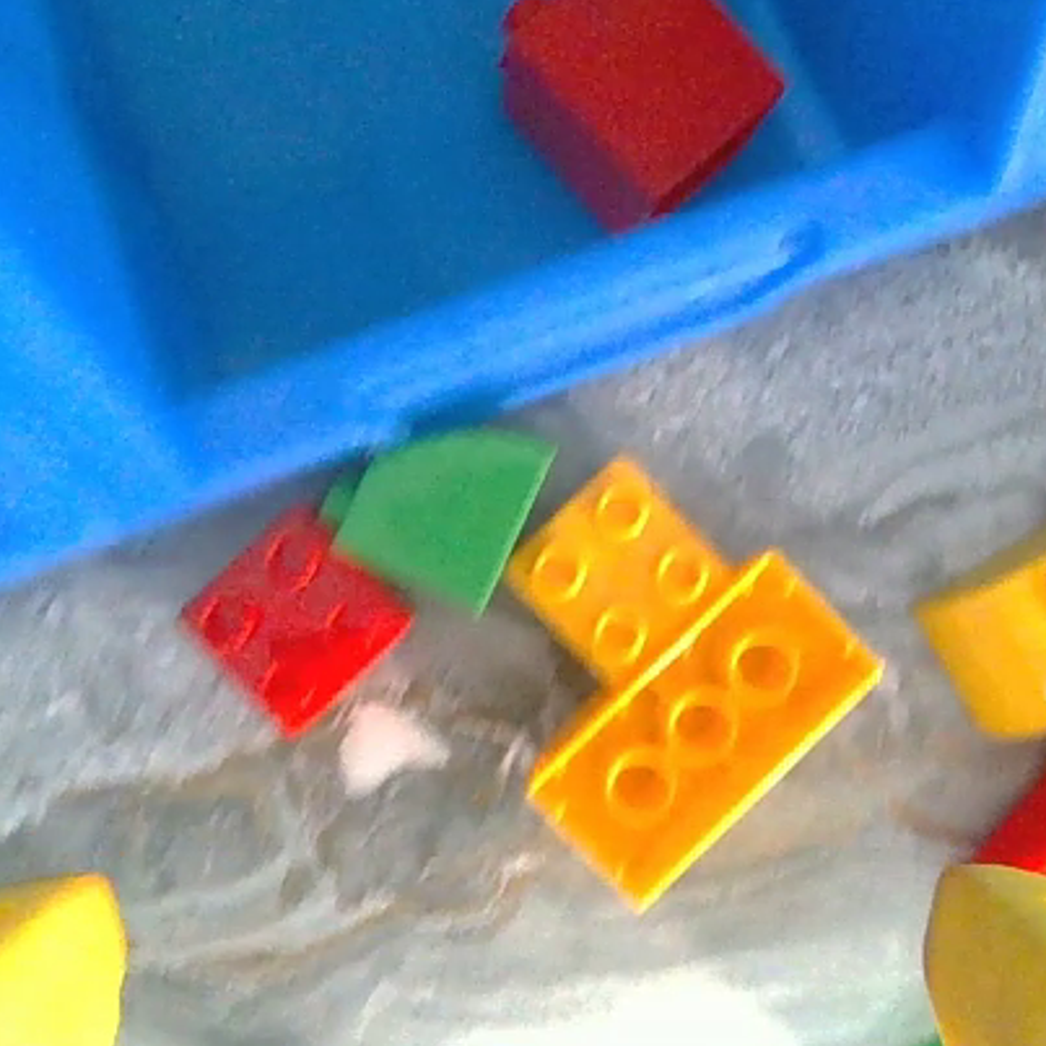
Q1. If the photo were flipped vertically, which side would the orange brick at <702, 715> be on, left or right?
1) right
2) left
A1. 1

Q2. If the orange brick at <702, 715> were pushed a little toward the left edge of the frame, would it get farther from the centre?
1) yes
2) no
A2. 2

Q3. Suppose the image is rotated 180 degrees. Which of the orange brick at <702, 715> or the red lego at <642, 66> would end up nearer the bottom edge?
1) the red lego
2) the orange brick
A3. 1

